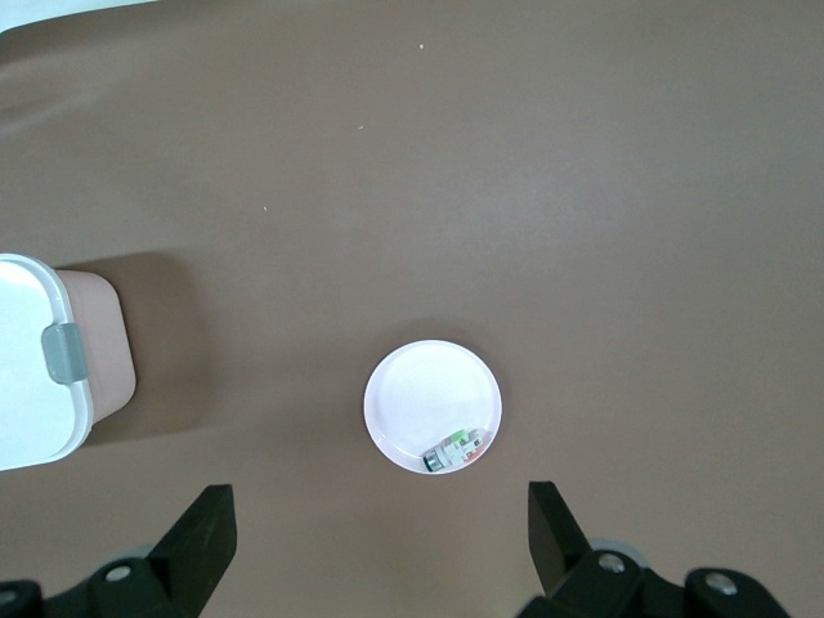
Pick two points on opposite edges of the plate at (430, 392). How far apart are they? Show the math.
Physical size ≈ 18.3 cm
Edges: (365, 407), (501, 407)
Size in pixels = 501 - 365 = 136 px
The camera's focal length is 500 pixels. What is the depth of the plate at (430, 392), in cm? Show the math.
Depth = focal length · physical size / size in pixels = 500 · 18.3 / 136 = 67.3 cm
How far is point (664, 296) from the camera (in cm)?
65.0
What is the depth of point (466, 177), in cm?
65.0
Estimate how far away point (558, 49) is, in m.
0.63
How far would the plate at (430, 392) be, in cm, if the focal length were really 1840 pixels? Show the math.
Depth = focal length · physical size / size in pixels = 1840 · 18.3 / 136 = 247.6 cm
